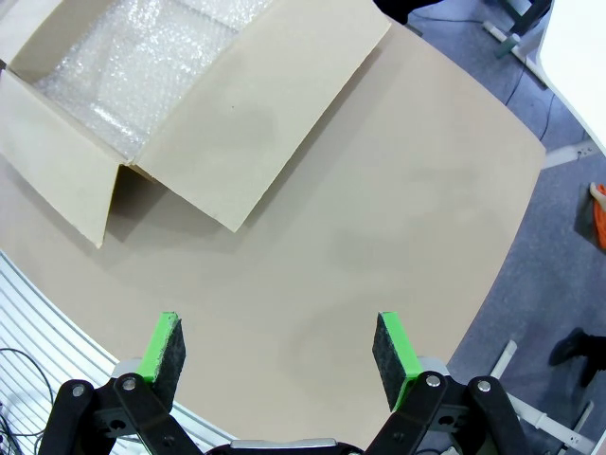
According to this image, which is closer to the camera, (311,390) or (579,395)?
(311,390)

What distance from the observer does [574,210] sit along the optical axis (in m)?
1.431

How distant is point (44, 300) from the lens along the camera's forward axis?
0.360 metres

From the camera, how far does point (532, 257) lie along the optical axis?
1.383m

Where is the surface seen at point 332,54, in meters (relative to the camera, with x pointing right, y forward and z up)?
(0.033, 0.350, 0.203)

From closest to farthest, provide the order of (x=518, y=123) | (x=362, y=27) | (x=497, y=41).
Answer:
1. (x=362, y=27)
2. (x=518, y=123)
3. (x=497, y=41)

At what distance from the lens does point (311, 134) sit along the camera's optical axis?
0.406m

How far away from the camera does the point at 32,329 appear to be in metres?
0.356

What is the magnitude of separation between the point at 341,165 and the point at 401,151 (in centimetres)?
8.2

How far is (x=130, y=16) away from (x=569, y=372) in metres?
2.315

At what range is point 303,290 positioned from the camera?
0.395 metres

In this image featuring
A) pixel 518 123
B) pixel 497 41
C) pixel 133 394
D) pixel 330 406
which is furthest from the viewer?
pixel 497 41

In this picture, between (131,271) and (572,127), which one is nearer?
(131,271)

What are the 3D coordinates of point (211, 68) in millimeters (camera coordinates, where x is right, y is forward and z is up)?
(-92, 305, 164)

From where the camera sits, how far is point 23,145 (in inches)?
11.17

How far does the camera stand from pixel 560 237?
141.1 cm

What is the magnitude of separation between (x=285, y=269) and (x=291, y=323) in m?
0.064

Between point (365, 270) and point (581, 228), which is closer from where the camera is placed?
point (365, 270)

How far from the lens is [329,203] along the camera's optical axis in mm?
403

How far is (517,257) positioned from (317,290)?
4.523 feet

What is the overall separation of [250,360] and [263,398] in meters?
0.053

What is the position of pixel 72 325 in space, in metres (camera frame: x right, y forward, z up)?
(-0.304, 0.367, -0.120)

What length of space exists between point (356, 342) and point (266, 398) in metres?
0.131
